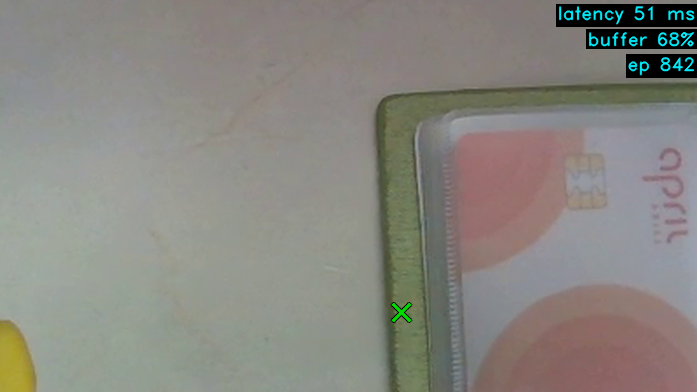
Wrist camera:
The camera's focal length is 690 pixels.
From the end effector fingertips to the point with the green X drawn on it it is 0.050 meters.
